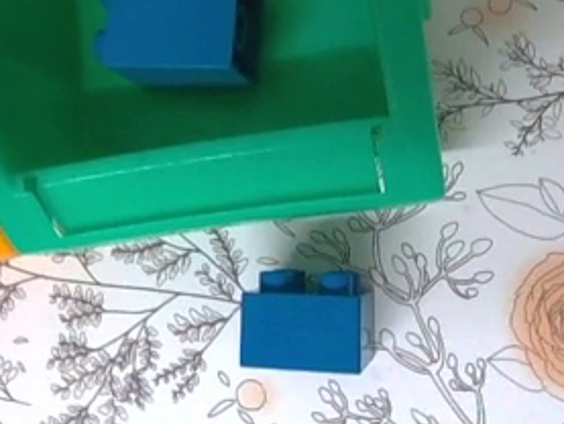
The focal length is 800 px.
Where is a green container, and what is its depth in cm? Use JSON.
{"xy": [214, 192], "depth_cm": 20.7}
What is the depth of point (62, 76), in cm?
24.8
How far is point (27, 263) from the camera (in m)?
0.259
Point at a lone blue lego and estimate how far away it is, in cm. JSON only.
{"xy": [306, 323], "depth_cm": 20.3}
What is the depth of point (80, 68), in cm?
26.0
